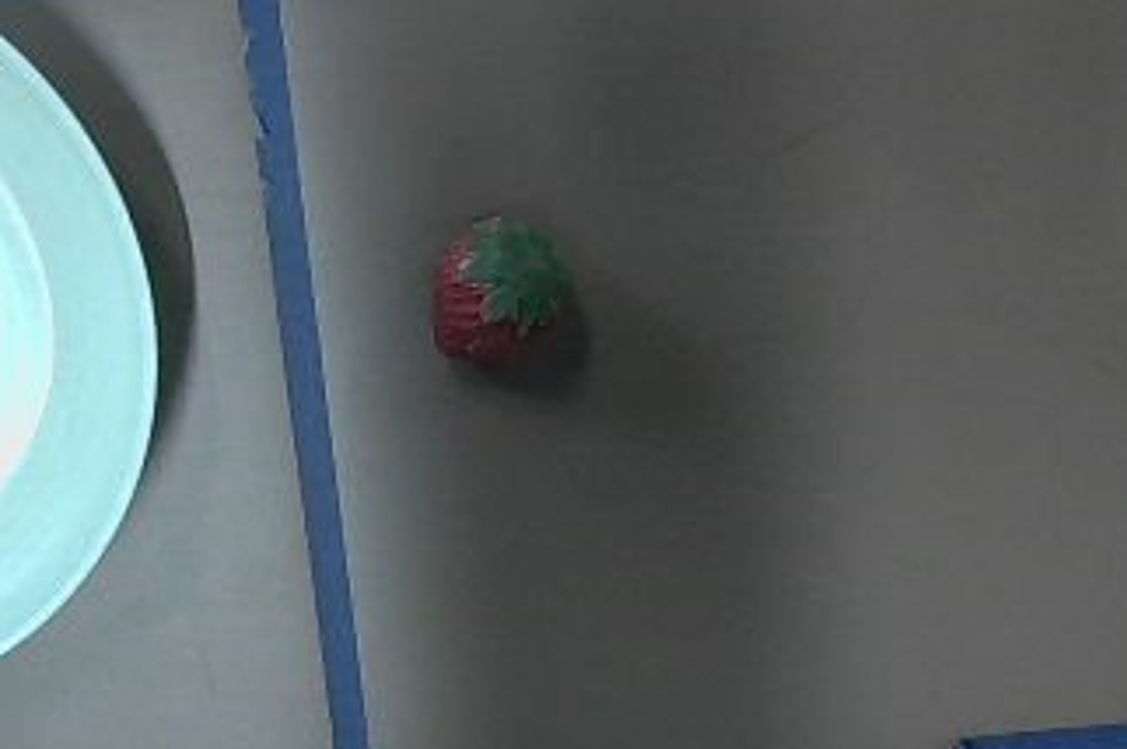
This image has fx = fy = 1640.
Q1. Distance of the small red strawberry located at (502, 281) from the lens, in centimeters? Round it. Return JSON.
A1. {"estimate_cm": 39}

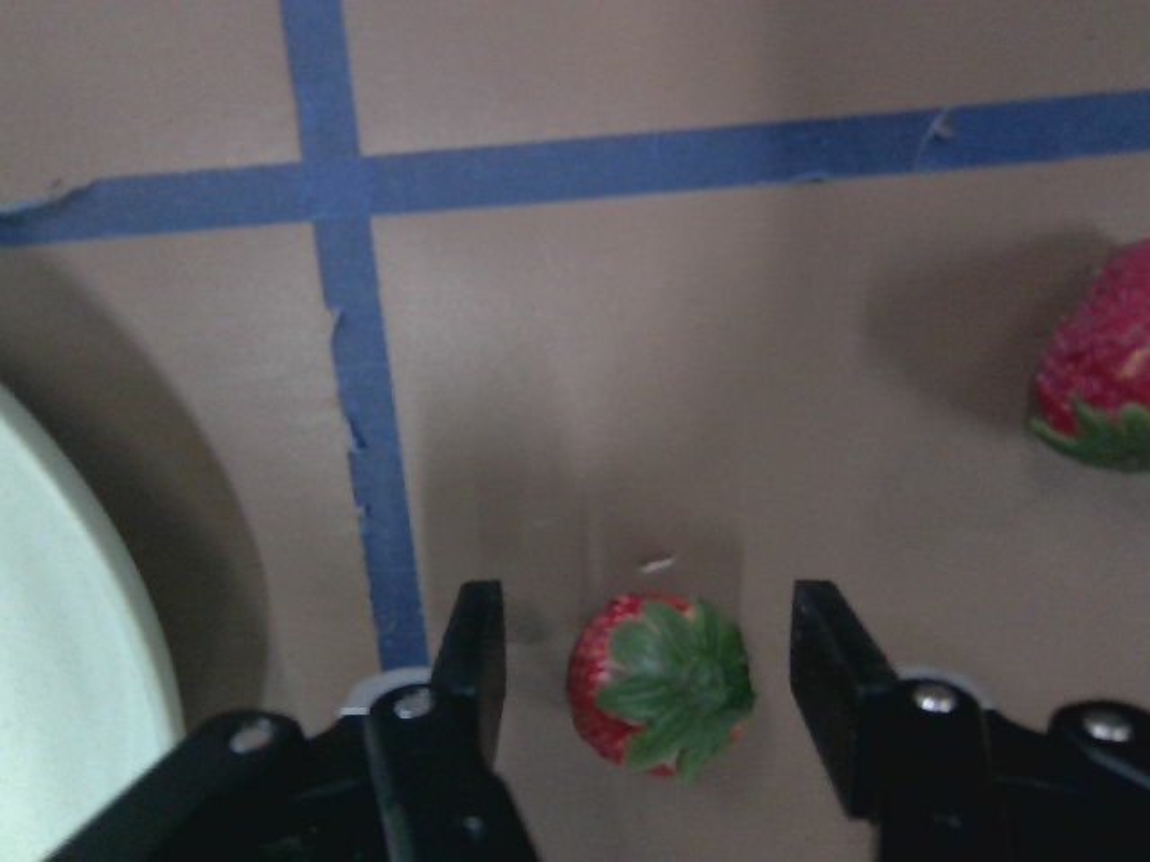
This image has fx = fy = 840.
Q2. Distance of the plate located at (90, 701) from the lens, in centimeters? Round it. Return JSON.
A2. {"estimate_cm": 15}

